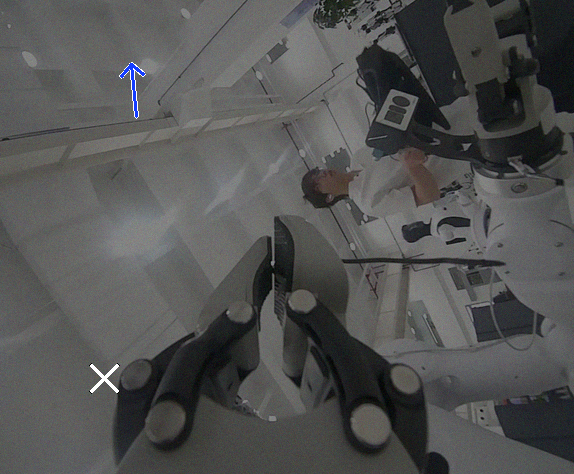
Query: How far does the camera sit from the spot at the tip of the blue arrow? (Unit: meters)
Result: 3.73 m
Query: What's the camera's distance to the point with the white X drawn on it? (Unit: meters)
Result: 2.55 m
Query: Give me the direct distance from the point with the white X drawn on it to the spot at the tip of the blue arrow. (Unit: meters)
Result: 4.09 m
